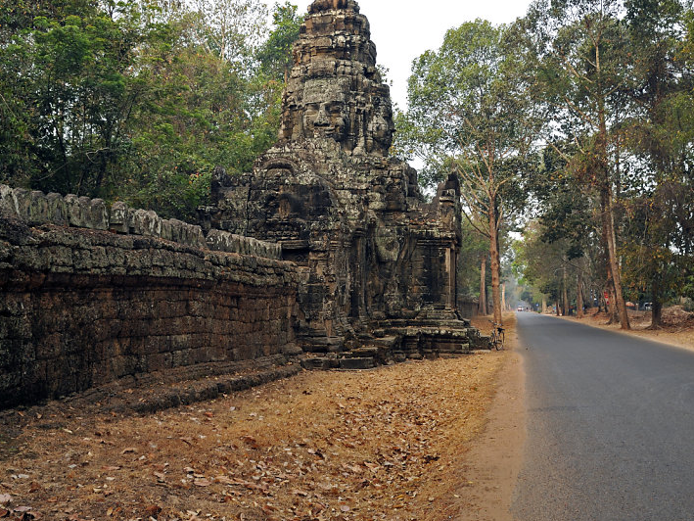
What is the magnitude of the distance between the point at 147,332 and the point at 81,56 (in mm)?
10519

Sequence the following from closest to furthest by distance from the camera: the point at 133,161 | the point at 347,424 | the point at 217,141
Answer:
the point at 347,424 → the point at 133,161 → the point at 217,141

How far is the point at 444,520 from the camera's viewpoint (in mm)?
4760

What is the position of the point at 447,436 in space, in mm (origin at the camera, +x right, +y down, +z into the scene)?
(1236, 2150, 8121)

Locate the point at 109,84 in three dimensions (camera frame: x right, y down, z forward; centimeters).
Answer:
(-595, -440, 1625)

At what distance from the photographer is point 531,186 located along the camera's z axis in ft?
119

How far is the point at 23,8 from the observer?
16.2 metres

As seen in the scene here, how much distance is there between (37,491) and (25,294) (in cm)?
213

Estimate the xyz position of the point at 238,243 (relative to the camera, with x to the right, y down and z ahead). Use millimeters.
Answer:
(-1857, -297, 11195)

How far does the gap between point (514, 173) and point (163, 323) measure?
98.3 feet

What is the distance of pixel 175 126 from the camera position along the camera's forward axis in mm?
28221

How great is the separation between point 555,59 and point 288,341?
84.0 feet

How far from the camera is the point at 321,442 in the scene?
24.5 ft

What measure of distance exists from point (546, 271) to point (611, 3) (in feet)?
104

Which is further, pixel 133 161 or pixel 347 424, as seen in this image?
pixel 133 161

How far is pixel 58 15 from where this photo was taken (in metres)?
18.6

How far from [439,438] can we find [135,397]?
143 inches

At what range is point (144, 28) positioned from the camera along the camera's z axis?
1900cm

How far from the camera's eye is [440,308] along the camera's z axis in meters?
19.8

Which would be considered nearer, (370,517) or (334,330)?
(370,517)

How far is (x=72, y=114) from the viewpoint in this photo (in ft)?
54.2

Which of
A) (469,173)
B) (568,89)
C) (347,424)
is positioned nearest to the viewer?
(347,424)

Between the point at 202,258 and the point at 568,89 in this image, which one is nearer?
the point at 202,258
